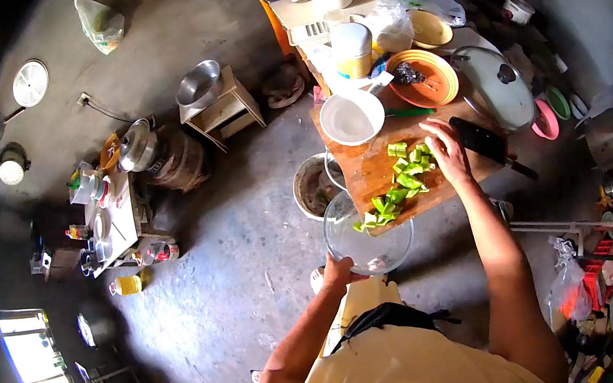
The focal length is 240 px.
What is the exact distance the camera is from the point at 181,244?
1604 mm

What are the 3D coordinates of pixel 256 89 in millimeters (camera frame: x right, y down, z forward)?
(-365, -704, 1518)

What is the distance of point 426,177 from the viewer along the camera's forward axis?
0.500 metres

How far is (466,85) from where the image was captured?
512 millimetres

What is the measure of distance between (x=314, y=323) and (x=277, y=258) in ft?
3.534

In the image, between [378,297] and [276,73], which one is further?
[276,73]

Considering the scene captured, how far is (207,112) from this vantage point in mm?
1292

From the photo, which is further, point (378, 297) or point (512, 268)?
point (378, 297)

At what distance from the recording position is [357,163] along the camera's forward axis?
0.542m

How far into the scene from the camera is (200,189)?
1.577 metres

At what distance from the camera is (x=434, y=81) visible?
528mm

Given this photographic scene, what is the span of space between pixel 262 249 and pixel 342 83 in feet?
3.744

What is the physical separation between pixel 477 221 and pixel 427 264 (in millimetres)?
1021

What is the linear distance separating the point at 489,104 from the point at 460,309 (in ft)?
4.018

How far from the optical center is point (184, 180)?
141.8 cm

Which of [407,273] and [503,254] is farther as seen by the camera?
[407,273]

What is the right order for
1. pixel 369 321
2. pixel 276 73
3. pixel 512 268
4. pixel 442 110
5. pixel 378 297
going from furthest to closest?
pixel 276 73
pixel 378 297
pixel 442 110
pixel 369 321
pixel 512 268

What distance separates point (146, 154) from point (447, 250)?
1818mm

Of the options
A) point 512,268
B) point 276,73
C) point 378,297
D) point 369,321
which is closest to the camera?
point 512,268

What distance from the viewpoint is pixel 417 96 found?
1.745 feet

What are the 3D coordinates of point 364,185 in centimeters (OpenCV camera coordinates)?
(13.1, -1.4, 53.0)

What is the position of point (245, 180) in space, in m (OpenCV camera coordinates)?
(-0.408, -0.077, 1.560)

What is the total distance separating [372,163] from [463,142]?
24.3 cm
